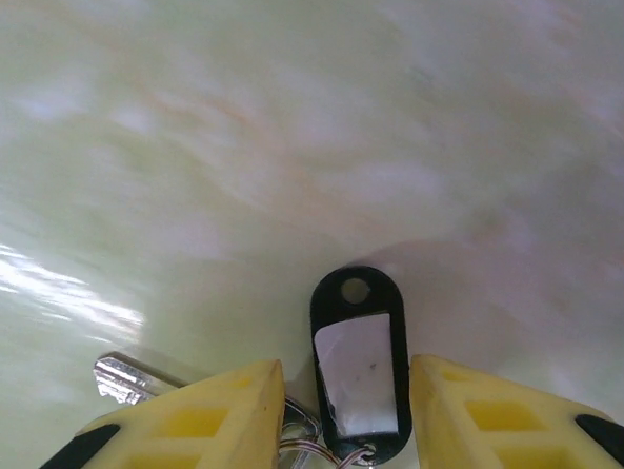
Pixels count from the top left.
how far left right up down to get on the black-rimmed tag at (354,294)
Use mm.
right by 2 mm and up by 16 mm
How distant is the black key tag at (361,358) from the gripper fingertips (mm)?
6 mm
how far is the black-rimmed tag at (354,294) in front of gripper along the direction its pointing
Use mm.
9 mm
